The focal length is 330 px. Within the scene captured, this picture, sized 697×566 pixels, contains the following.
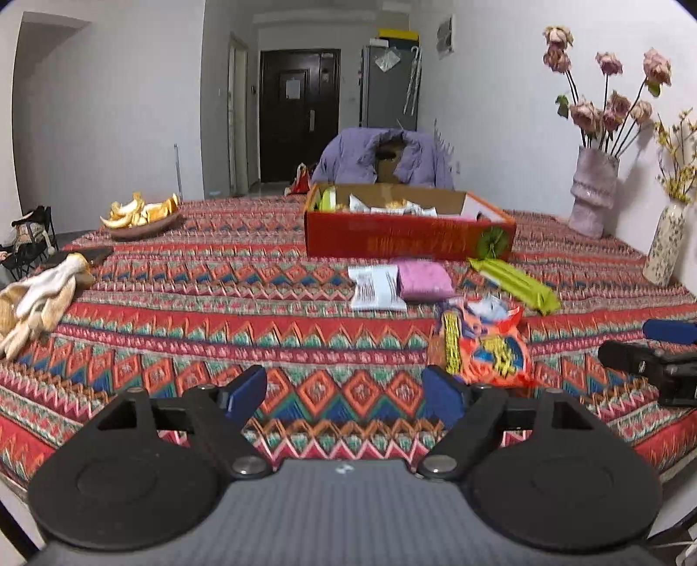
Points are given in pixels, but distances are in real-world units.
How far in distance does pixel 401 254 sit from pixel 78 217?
3733 mm

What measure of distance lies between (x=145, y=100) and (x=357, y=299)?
10.069ft

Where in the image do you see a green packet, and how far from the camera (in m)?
(515, 284), 0.388 m

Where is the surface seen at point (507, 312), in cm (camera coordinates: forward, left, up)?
(30.1, -16.4, -2.3)

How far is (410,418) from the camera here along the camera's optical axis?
0.22 metres

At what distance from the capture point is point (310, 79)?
400.3 cm

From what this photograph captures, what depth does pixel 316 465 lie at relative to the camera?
60mm

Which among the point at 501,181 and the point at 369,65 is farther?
the point at 369,65

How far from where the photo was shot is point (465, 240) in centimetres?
46.0

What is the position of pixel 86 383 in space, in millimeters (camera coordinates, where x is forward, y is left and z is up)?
(219, 238, -85)

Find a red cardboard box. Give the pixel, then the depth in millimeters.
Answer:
(406, 239), 459 millimeters

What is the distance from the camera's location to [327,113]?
4296 mm

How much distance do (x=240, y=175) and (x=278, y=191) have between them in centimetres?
55.8

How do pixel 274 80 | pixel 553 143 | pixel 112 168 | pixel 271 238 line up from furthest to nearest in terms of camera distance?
pixel 274 80 > pixel 112 168 > pixel 553 143 > pixel 271 238

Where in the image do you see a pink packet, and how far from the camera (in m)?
(424, 278), 0.381 m

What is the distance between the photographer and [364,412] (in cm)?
22.9

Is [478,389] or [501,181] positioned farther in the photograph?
[501,181]

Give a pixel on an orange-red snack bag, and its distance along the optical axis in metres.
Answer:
(483, 344), 0.266 metres

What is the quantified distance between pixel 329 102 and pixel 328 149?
355.0cm

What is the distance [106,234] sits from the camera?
566 millimetres

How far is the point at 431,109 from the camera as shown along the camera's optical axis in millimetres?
2404

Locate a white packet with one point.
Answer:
(375, 287)

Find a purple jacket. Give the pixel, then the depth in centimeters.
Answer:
(353, 158), 131.9 centimeters
